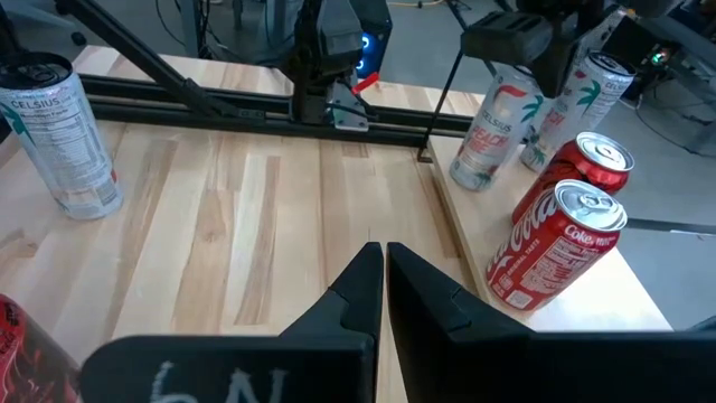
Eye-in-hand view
The surface at (273, 301) lies at a distance from the surface at (710, 55) of about 361.8 cm.
The surface at (311, 198) lies at a distance from the surface at (320, 58) of about 16.9 cm.
The surface at (566, 118) lies at a distance from the surface at (375, 291) of about 46.1 cm.
Measured from the camera, the closer of the surface at (375, 291) and the surface at (417, 128) is the surface at (375, 291).
From where the picture was taken, the surface at (566, 118) is about 44.0 cm away.
Relative to the camera, the surface at (320, 58) sits at a depth of 43.5 cm.
The surface at (273, 301) is at a depth of 35.4 cm.
